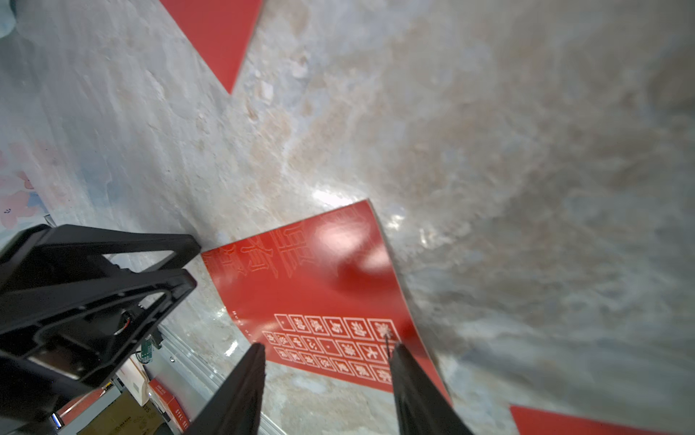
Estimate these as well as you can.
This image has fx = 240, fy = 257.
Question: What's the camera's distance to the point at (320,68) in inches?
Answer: 2.9 inches

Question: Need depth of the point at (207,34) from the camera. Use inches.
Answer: 3.5 inches

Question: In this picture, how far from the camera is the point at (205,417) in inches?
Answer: 2.4 inches

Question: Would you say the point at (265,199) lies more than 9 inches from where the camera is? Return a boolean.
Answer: False

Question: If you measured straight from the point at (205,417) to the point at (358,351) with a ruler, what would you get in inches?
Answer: 3.0 inches

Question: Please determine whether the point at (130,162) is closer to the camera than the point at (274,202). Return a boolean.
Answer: False

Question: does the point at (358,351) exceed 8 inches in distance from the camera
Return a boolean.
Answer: False

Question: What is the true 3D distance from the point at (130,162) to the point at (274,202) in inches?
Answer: 5.4 inches

